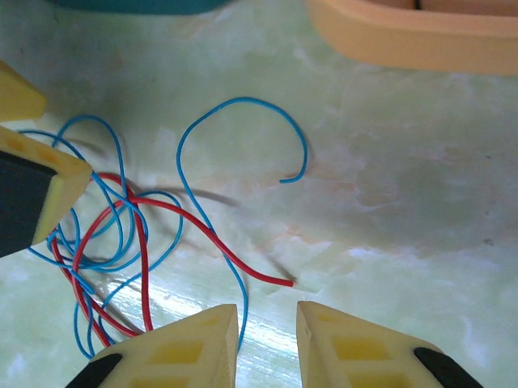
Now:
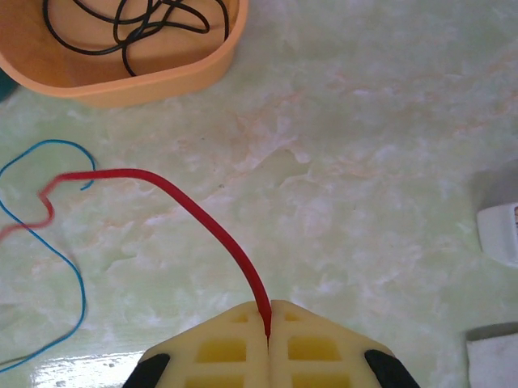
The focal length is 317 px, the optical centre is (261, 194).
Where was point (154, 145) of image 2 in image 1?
[405, 140]
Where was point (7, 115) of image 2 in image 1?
[213, 33]
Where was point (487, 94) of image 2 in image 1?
out of view
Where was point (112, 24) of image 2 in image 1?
out of view
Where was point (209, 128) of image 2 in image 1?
[505, 144]
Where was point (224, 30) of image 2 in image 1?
out of view
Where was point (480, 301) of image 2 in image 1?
out of view
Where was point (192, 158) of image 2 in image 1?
[457, 182]
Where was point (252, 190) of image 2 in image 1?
out of view
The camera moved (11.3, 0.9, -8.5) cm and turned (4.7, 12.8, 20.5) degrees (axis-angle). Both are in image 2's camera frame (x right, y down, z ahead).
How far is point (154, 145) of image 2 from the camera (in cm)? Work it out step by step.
Same point in image 1: (405, 140)
Lens distortion: small
With the camera's turn undone = (405, 140) rotated by (-4.7, -12.8, -20.5) degrees = (305, 137)
Parallax in x = 305 - 154 = 151 px
Pixels from centre = 305 - 261 = 44 px
Depth = (focal length * move right - pixels from centre * move ahead) / parallax = (317 * 11.3 - 44 * (-8.5)) / 151 = (3582.1 - (-374)) / 151 = 3956.1 / 151 = 26.2 cm
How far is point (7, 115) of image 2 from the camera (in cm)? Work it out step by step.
Same point in image 1: (213, 33)
Lens distortion: small
With the camera's turn undone = (213, 33) rotated by (-4.7, -12.8, -20.5) degrees = (89, 93)
Parallax in x = 89 - 7 = 82 px
Pixels from centre = 89 - 261 = -172 px
Depth = (focal length * move right - pixels from centre * move ahead) / parallax = (317 * 11.3 - (-172) * (-8.5)) / 82 = (3582.1 - 1462) / 82 = 2120.1 / 82 = 25.9 cm
